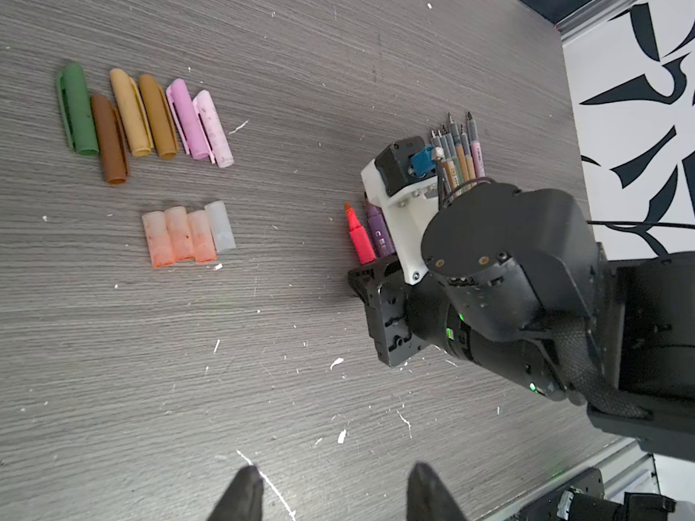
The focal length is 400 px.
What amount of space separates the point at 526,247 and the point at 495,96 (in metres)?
0.521

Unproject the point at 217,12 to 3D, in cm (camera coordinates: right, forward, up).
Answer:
(-11.7, 35.2, 20.7)

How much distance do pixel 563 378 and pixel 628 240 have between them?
680 millimetres

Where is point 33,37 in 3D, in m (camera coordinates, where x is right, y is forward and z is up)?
(-0.214, 0.264, 0.142)

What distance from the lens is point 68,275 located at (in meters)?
0.255

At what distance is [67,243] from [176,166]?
0.093m

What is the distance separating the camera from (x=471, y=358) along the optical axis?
0.873ft

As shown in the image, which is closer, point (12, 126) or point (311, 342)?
point (12, 126)

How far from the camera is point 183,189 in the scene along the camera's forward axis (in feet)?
1.014

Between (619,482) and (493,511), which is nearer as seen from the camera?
(493,511)

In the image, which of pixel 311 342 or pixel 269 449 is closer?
pixel 269 449

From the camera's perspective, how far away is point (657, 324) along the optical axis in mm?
193

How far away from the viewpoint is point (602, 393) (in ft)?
0.630

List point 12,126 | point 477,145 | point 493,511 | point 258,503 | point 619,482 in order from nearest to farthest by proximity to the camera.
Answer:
point 258,503 → point 12,126 → point 493,511 → point 477,145 → point 619,482

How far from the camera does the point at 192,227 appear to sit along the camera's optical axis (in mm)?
297

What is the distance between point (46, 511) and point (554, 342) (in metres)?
0.298

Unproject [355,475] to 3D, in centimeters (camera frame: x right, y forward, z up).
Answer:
(0.7, 36.0, -18.1)

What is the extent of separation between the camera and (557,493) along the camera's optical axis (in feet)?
1.714

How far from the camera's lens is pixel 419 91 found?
0.507 metres

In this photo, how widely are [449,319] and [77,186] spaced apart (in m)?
0.267

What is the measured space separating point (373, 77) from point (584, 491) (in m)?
0.575

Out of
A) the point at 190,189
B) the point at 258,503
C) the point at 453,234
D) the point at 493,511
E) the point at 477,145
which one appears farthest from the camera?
the point at 477,145

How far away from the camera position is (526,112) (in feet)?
2.185
